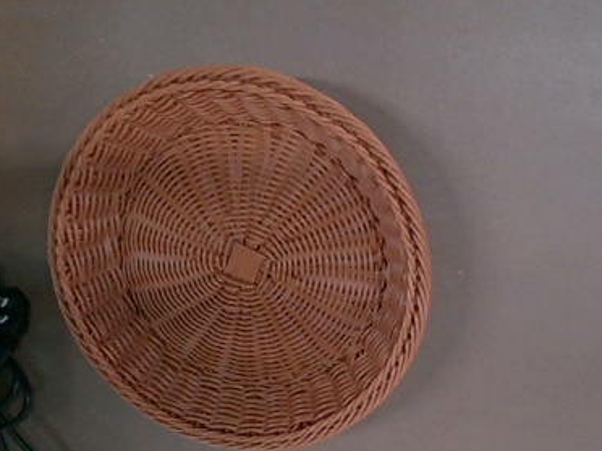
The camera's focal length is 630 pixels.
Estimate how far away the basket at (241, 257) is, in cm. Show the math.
True span ~ 29.0 cm
Edge pixels: (98, 116), (382, 399)
Apparent span = sqrt((382 - 98)**2 + (399 - 116)**2) = 401 px
Depth = focal length * true span / apparent span = 630 * 29.0 / 401 = 45.6 cm
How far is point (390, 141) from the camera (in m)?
0.47
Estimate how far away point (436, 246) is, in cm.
49.0
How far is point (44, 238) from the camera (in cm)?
53.9
